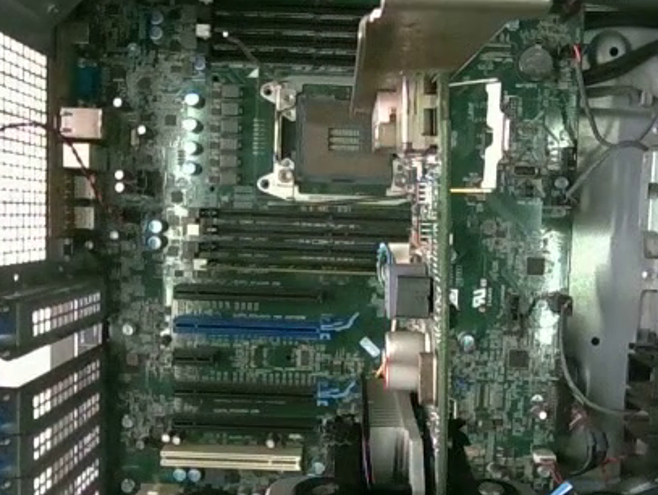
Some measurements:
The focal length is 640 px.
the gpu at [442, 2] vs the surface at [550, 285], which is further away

the surface at [550, 285]

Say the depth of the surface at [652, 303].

approx. 40.4cm

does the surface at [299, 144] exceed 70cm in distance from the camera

no

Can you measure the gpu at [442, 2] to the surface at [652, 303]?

approx. 37.7cm

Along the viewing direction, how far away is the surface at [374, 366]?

approx. 39.6cm

